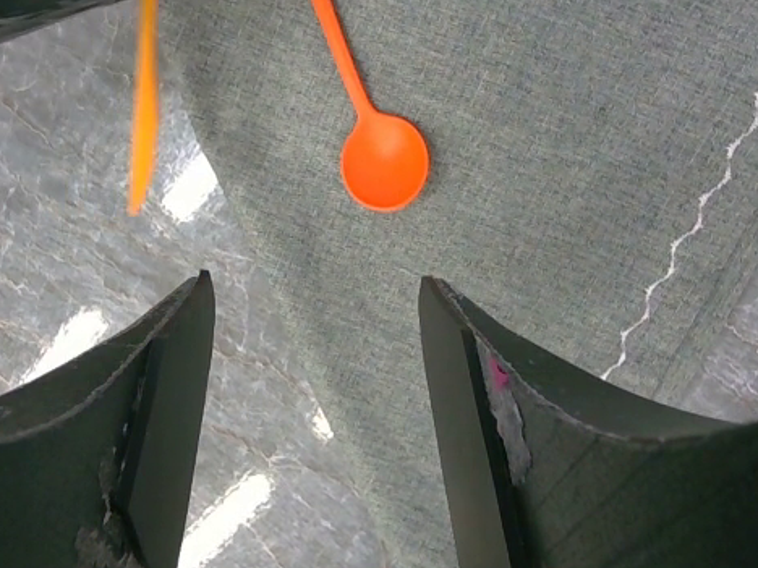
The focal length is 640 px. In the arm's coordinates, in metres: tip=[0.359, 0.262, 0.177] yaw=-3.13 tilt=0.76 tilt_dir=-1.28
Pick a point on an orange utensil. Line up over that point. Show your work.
Orange utensil: pixel (386, 164)
Going straight down, the gripper lands at: (399, 207)
Offset right in the image ≈ -0.007 m
Offset up in the image ≈ 0.019 m
Image right, in the arm's axes = (cos(yaw), sin(yaw)) = (cos(-3.13), sin(-3.13)) = (-1.000, -0.012)
Image up, in the arm's axes = (-sin(yaw), cos(yaw)) = (0.012, -1.000)
Move = offset right * image right + offset up * image up = -0.007 * (-1.000, -0.012) + 0.019 * (0.012, -1.000) = (0.007, -0.019) m
Goal = tip + move = (0.359, 0.262) + (0.007, -0.019) = (0.366, 0.243) m
Length of the move = sqrt(0.007^2 + (-0.019)^2) = 0.02025 m
Lined up already (within 0.02 m)? 0.02025 >= 0.02, so no
